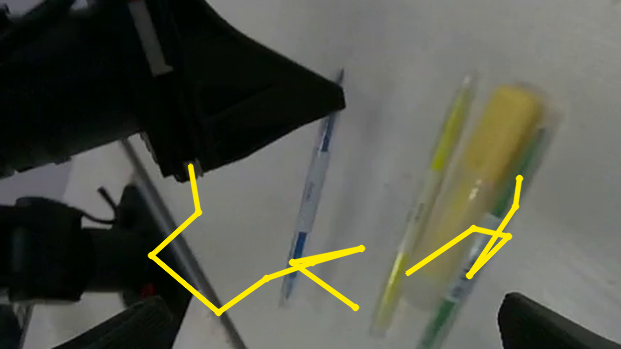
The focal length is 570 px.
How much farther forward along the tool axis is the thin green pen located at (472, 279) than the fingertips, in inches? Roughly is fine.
3 in

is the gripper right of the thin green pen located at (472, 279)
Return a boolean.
False

